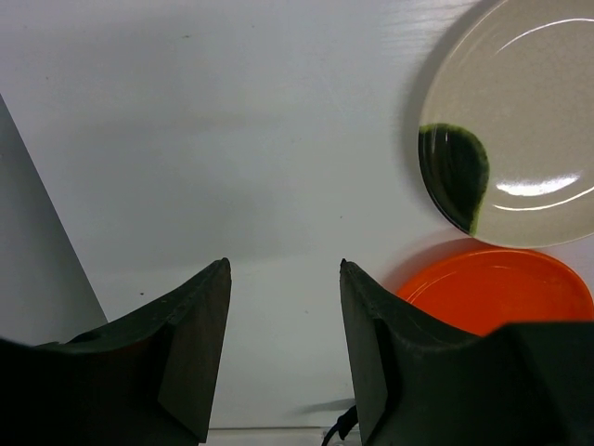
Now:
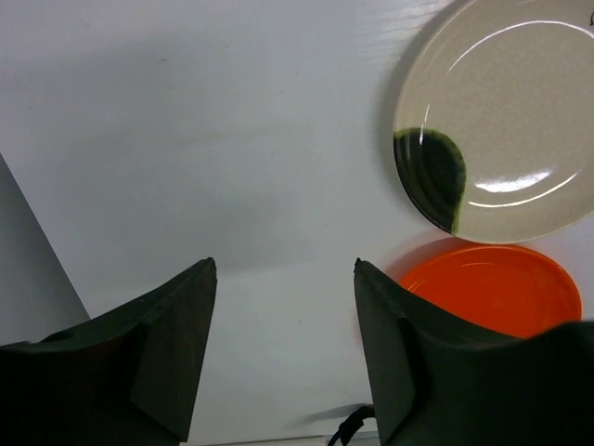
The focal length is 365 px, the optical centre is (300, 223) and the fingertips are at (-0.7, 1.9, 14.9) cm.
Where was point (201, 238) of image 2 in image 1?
[207, 226]
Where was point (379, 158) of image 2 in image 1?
[401, 153]
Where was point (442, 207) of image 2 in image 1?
[462, 207]
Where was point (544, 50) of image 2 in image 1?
[583, 50]
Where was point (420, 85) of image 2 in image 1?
[451, 79]
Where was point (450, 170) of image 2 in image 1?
[473, 169]
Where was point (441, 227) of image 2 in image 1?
[459, 227]
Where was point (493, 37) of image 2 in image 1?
[532, 33]
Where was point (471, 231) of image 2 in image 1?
[490, 233]
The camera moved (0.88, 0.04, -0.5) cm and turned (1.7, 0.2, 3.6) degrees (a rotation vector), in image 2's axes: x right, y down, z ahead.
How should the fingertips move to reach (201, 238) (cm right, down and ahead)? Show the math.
Match in image 1: (207, 226)
Lens distortion: small
Corrected for the turn = (207, 226) rotated by (-1.7, -0.2, -3.6) degrees = (206, 243)
Shift in x = 206 - 201 = 5 px, too small to triangulate
Estimated depth ≈ 25.8 cm
Right of the camera = (x - centre x) * depth / focal length = (201 - 300) * 25.8 / 365 = -7.0 cm
Down from the camera = (y - centre y) * depth / focal length = (238 - 223) * 25.8 / 365 = 1.1 cm
From the fingertips = (right, down, depth) - fingertips = (-7.0, 1.1, 25.8) - (-0.7, 1.9, 14.9) = (-6.3, -0.8, 10.9) cm
Is that point where the fingertips would close? no
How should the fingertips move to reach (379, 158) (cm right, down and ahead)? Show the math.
Match in image 1: (401, 153)
Lens distortion: small
Corrected for the turn = (401, 153) rotated by (-1.7, -0.2, -3.6) degrees = (395, 158)
Shift in x = 395 - 379 = 16 px
Pixels from centre = 395 - 300 = 95 px
Depth = (focal length * move right - pixels from centre * move ahead) / shift = (365 * 0.88 - 95 * (-0.5)) / 16 = (321.2 - (-47.5)) / 16 = 368.7 / 16 = 23.0 cm
Right of the camera = (x - centre x) * depth / focal length = (379 - 300) * 23.0 / 365 = 5.0 cm
Down from the camera = (y - centre y) * depth / focal length = (158 - 223) * 23.0 / 365 = -4.1 cm
From the fingertips = (right, down, depth) - fingertips = (5.0, -4.1, 23.0) - (-0.7, 1.9, 14.9) = (5.7, -6.0, 8.1) cm
Is that point where the fingertips would close? no
